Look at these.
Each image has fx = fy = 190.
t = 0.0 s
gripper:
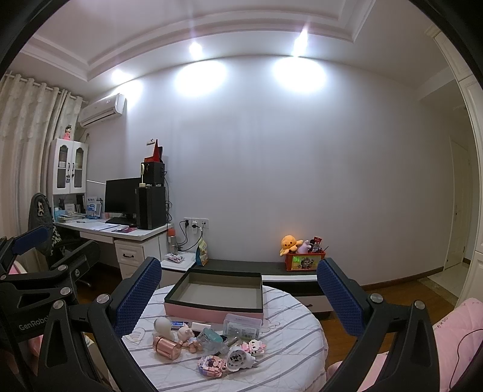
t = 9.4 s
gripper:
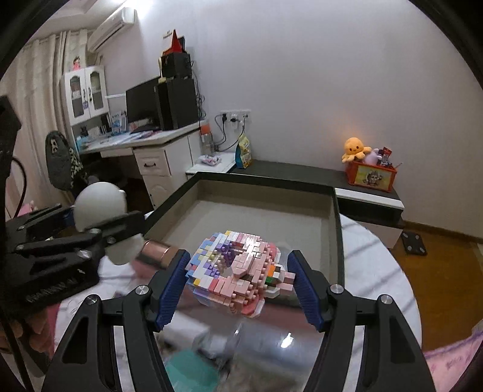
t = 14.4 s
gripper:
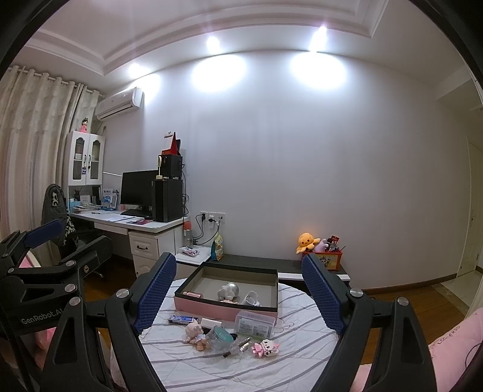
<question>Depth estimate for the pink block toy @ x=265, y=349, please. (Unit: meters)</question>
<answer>0.288</answer>
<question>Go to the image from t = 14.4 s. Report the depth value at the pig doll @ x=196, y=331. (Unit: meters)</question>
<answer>0.329</answer>
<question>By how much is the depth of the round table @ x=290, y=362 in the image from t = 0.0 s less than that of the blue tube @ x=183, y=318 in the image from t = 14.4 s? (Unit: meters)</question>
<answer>0.112</answer>
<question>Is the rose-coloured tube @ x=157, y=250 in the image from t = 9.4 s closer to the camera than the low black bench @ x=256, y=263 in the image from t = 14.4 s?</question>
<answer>Yep.</answer>
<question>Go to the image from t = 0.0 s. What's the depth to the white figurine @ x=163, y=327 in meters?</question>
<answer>0.326</answer>
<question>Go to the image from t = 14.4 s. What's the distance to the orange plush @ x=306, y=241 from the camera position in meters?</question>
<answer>1.365</answer>
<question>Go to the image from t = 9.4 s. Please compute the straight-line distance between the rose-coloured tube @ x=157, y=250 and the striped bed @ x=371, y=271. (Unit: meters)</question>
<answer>0.289</answer>
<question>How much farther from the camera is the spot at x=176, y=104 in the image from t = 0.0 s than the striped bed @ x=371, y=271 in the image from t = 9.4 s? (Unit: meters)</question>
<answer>1.433</answer>
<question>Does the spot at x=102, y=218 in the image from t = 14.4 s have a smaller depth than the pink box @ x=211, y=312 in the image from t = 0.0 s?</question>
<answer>Nope.</answer>
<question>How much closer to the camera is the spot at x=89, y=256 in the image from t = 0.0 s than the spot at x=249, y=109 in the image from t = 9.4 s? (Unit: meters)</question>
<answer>1.071</answer>
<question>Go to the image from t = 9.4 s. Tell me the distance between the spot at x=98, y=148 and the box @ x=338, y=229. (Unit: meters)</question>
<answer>1.792</answer>
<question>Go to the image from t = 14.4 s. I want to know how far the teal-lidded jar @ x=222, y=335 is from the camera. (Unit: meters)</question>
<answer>0.307</answer>
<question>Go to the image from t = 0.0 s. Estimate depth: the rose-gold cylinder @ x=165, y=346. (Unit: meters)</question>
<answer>0.277</answer>
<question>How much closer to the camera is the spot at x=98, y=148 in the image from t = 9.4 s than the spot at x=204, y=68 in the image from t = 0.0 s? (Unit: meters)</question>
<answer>0.332</answer>
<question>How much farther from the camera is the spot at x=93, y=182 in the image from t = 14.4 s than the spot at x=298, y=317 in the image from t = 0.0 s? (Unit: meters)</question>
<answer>1.448</answer>
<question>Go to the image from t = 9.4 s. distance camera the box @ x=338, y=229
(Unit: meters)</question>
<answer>0.212</answer>
